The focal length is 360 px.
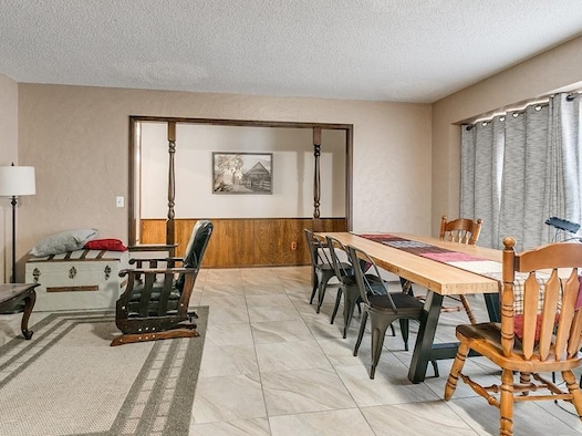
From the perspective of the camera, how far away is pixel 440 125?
470 centimetres

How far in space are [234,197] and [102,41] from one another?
3.24 meters

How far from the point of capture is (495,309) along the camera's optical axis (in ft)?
8.24

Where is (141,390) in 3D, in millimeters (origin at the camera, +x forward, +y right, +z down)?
(2122, -871, 994)

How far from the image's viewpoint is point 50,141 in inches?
159

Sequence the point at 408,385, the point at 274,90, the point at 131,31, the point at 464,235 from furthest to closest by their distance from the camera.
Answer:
1. the point at 274,90
2. the point at 464,235
3. the point at 131,31
4. the point at 408,385

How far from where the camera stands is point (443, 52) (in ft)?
10.1

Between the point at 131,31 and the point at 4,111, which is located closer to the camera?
the point at 131,31

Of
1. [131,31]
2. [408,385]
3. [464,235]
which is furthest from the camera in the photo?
[464,235]

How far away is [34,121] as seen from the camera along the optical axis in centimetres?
400

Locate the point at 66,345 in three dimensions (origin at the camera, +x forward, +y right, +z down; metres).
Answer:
(2.73, -1.69, 0.96)

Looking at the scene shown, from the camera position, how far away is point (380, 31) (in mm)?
2657

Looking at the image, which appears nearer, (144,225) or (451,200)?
(451,200)

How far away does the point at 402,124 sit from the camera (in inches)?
191

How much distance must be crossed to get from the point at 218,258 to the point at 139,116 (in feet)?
8.14

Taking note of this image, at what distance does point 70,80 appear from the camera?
3847mm

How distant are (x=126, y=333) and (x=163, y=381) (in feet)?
2.51

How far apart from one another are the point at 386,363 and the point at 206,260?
3.81 m

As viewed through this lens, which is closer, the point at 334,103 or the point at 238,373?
the point at 238,373

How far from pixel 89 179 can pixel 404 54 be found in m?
3.67

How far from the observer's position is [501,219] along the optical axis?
384 cm

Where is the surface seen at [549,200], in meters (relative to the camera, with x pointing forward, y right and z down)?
(3.24, 2.31, -0.16)

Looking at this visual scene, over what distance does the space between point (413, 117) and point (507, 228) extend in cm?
194
